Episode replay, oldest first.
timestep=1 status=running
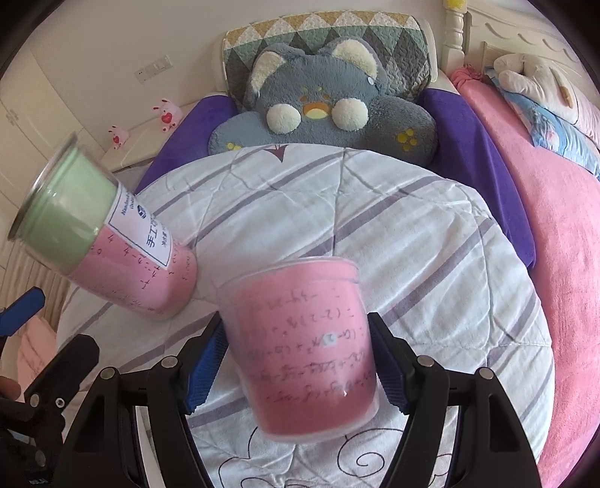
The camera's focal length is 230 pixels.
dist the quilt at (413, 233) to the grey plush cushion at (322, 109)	52.8 centimeters
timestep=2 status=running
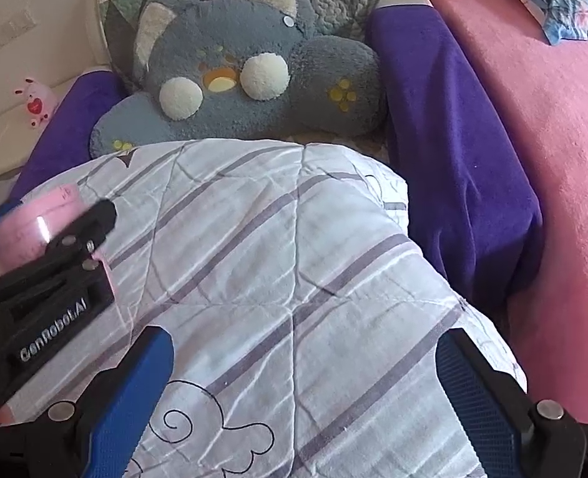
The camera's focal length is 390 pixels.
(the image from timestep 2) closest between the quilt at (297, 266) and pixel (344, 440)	Pixel (344, 440)
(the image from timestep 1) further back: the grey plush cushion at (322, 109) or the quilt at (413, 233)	The grey plush cushion
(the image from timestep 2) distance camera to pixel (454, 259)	41.8 centimeters
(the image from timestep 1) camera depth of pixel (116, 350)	14.9 centimeters
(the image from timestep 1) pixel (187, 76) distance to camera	76.1 centimeters
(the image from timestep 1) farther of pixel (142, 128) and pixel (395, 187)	Pixel (142, 128)
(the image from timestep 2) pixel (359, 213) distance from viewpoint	24.5 centimeters
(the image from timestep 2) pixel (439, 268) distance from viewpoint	42.0 centimeters
